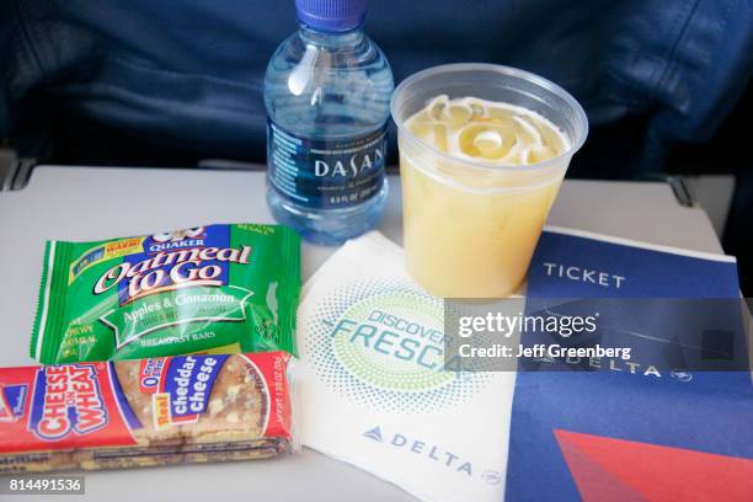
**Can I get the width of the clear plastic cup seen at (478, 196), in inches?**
2.8

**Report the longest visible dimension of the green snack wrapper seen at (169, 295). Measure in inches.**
4.8

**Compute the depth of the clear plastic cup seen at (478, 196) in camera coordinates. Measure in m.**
0.517

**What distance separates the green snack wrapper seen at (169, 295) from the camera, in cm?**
53.3

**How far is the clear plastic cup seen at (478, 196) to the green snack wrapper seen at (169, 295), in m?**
0.147

